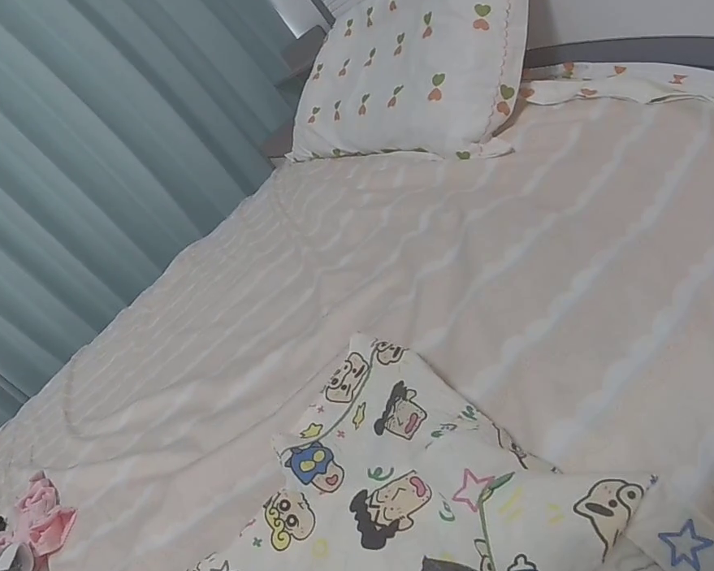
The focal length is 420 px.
> Estimate the camera's range to the point at 102,462.
Roughly 47 cm.
> Need the farther of the point at 332,109 and the point at 151,186 from the camera.
The point at 151,186 is further away.
> Could you estimate how far the point at 543,309 is from the camera?
The camera is 35 cm from the point at 543,309.
